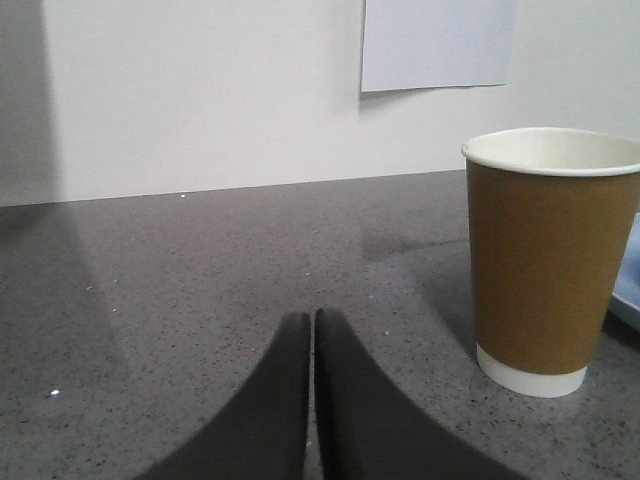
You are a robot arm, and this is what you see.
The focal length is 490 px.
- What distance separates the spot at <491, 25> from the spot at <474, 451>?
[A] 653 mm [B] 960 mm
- [A] 653 mm
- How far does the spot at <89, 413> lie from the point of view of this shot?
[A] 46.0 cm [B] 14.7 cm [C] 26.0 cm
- [C] 26.0 cm
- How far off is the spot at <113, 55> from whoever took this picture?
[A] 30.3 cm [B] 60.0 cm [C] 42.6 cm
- [B] 60.0 cm
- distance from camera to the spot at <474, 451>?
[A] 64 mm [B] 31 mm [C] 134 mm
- [A] 64 mm
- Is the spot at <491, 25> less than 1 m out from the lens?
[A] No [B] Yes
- [B] Yes
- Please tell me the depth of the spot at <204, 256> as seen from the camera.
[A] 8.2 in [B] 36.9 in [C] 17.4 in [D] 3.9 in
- [C] 17.4 in
